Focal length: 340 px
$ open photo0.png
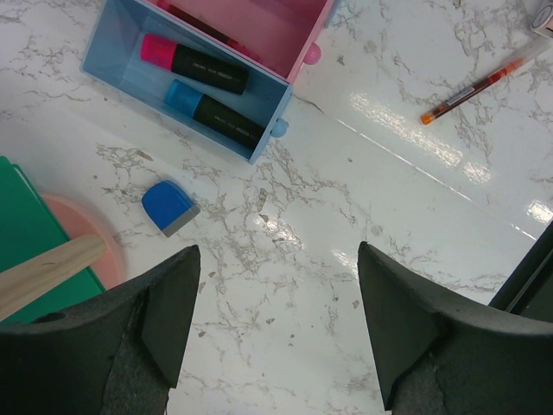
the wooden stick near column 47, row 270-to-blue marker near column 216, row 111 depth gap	65 mm
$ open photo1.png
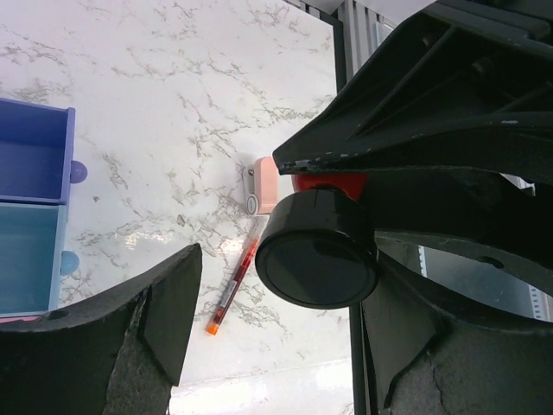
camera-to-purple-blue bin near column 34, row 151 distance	299 mm
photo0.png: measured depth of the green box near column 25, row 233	350 mm
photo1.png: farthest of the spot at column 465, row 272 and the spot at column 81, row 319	the spot at column 465, row 272
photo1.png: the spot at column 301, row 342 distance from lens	402 mm
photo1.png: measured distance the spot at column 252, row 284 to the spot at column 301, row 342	94 mm
